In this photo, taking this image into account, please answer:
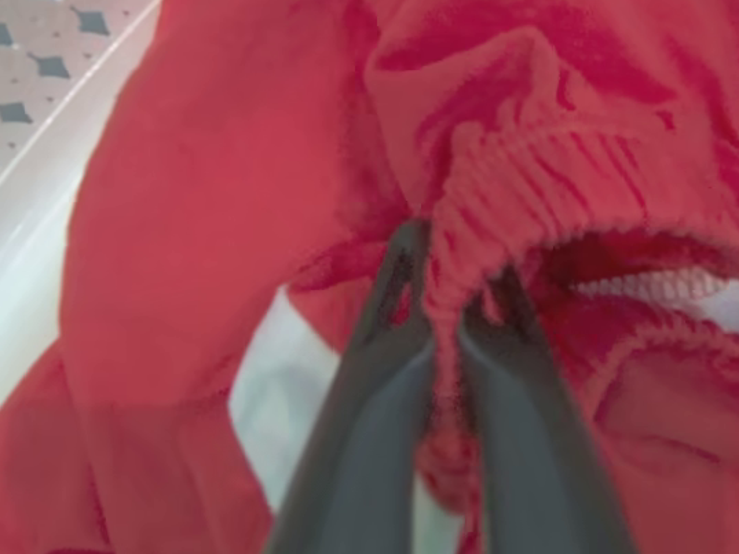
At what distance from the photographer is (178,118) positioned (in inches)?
5.80

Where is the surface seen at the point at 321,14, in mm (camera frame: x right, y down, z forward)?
(-11, -58, 145)

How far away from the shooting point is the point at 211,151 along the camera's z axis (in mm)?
148

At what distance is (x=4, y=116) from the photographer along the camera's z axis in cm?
16.1

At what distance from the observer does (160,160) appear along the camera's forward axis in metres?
0.15

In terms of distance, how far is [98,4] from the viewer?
156 mm

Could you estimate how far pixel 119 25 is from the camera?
6.43 inches

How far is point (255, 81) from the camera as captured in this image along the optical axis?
147 millimetres

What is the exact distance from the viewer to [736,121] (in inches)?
4.64

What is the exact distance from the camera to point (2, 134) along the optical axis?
0.16m

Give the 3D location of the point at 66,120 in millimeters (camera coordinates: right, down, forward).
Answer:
(-74, -39, 172)

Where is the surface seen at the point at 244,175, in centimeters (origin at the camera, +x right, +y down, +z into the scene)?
(-2.6, -2.2, 14.8)
